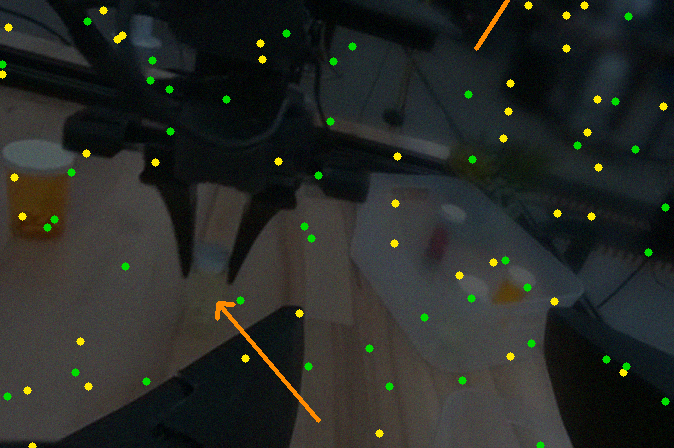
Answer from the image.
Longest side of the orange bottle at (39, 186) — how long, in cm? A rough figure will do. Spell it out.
eight centimetres
